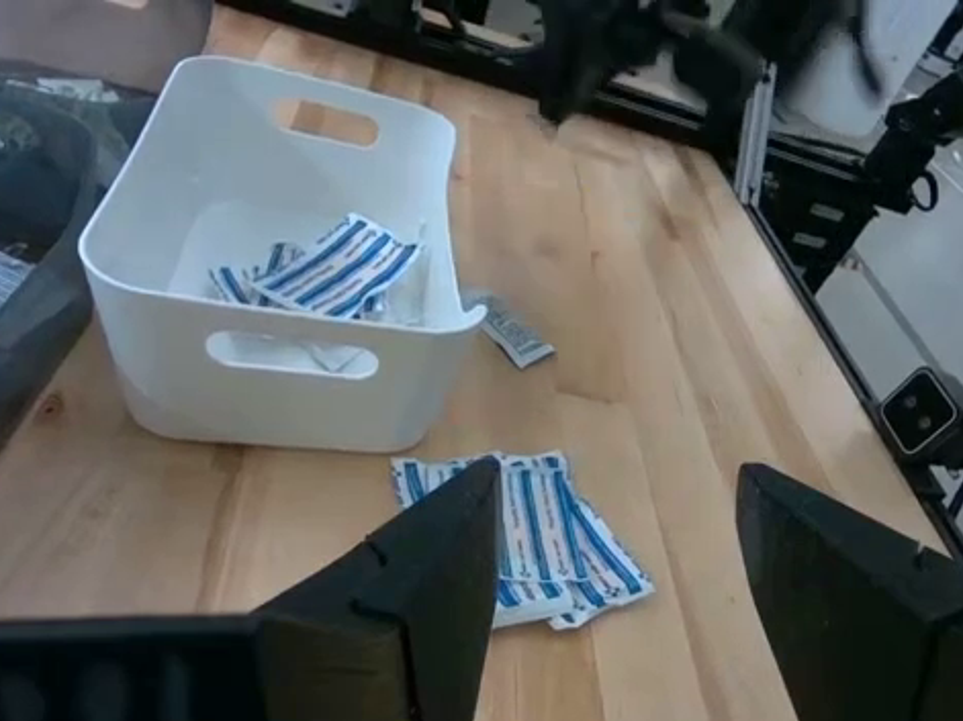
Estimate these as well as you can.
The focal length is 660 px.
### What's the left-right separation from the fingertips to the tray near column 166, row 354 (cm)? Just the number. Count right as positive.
-14.8

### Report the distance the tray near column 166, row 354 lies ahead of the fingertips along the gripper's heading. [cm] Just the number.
11.9

